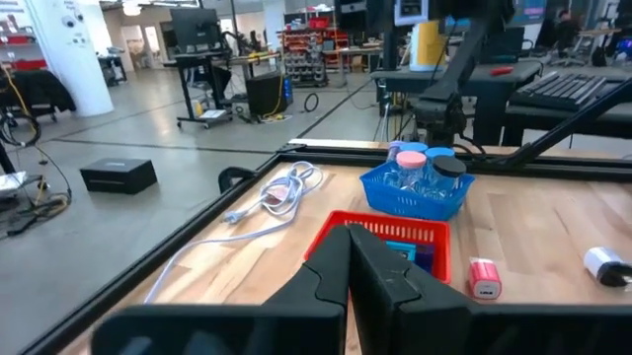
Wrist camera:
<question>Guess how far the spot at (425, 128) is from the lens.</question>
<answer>659 mm</answer>
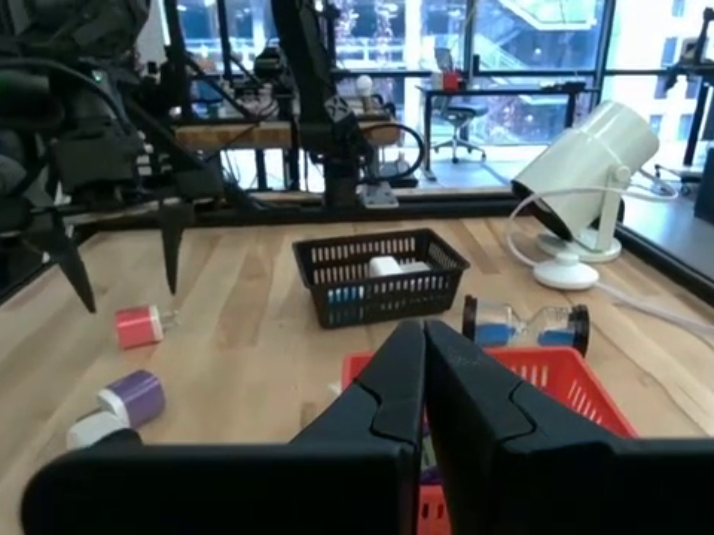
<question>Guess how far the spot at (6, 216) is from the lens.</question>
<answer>373 mm</answer>
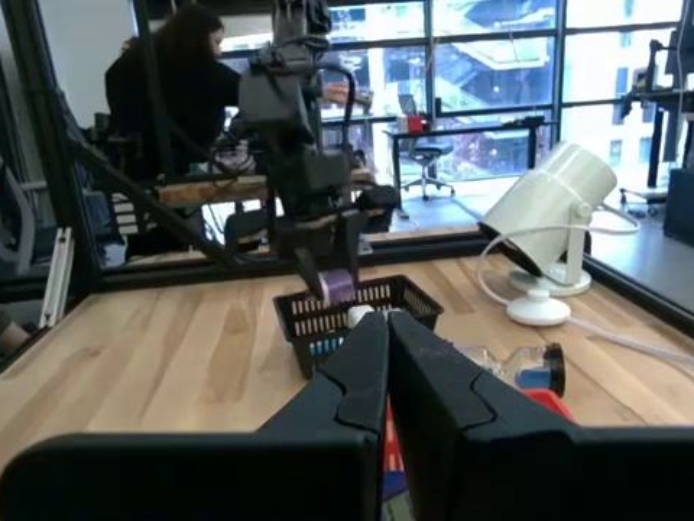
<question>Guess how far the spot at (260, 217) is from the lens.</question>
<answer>457 mm</answer>
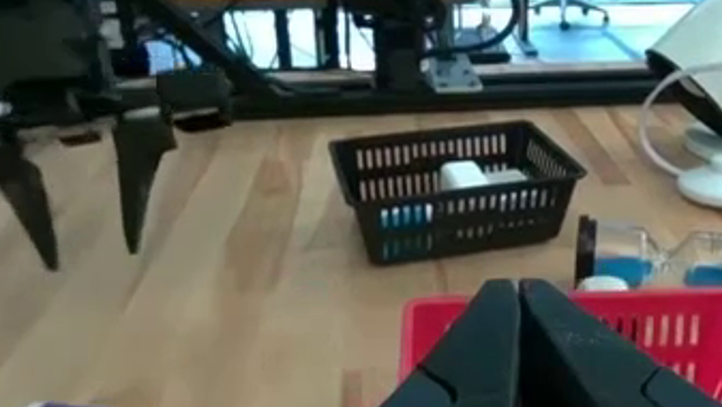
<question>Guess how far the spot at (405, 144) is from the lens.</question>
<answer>521 mm</answer>
